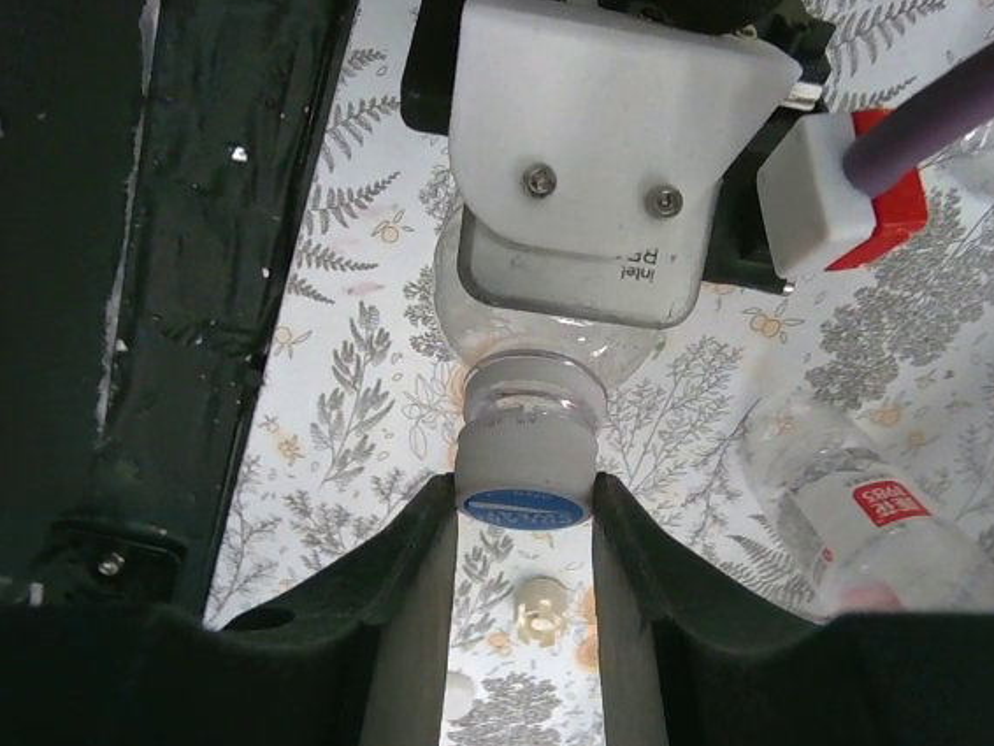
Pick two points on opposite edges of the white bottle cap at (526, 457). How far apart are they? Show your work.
True size ≈ 3.7 cm
Edges: (517, 529), (541, 355)
Apparent size = sqrt((541 - 517)^2 + (529 - 355)^2) = 176 px
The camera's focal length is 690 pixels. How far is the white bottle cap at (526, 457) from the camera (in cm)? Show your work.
Distance = focal length * true size / apparent size = 690 * 3.7 / 176 = 14.5 cm
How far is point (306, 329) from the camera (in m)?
0.330
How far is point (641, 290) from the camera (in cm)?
11.7
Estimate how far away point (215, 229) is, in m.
0.309
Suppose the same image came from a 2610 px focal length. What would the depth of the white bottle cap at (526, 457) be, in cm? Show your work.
Distance = focal length * true size / apparent size = 2610 * 3.7 / 176 = 54.9 cm
